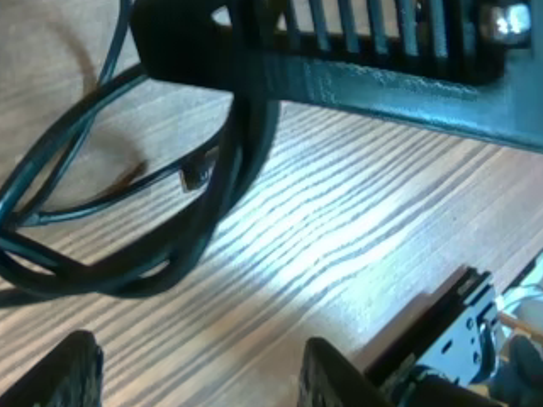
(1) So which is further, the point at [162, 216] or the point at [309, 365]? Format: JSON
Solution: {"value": "point at [162, 216]"}
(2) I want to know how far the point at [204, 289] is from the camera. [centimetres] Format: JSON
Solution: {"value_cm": 32.9}
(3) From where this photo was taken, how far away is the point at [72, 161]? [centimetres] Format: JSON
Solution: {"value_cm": 26.0}
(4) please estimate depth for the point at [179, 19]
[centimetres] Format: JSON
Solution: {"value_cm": 9.7}
